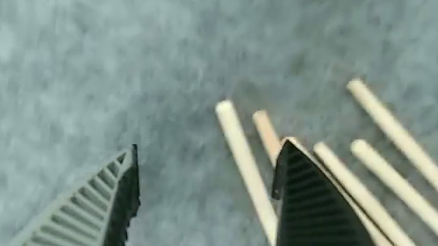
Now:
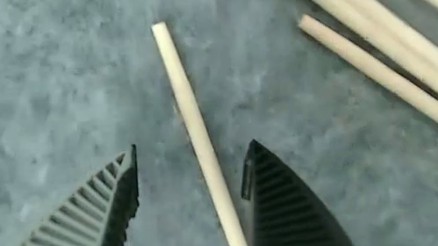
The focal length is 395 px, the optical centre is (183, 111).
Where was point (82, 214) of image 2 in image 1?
on the gripper
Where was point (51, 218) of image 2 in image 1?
on the gripper
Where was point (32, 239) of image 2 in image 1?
on the gripper
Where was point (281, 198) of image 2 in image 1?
on the gripper
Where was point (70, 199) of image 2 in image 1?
on the gripper
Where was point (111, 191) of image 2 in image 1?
on the gripper
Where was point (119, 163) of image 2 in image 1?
on the gripper
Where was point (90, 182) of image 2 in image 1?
on the gripper
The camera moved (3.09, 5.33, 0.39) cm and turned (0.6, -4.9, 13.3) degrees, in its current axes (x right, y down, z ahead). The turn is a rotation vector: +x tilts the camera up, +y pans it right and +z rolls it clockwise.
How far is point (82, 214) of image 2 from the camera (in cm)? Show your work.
In image 1: it moves with the camera, so can't triangulate
Depth ≈ 9.8 cm
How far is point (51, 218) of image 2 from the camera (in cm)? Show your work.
In image 1: it moves with the camera, so can't triangulate
Depth ≈ 9.7 cm
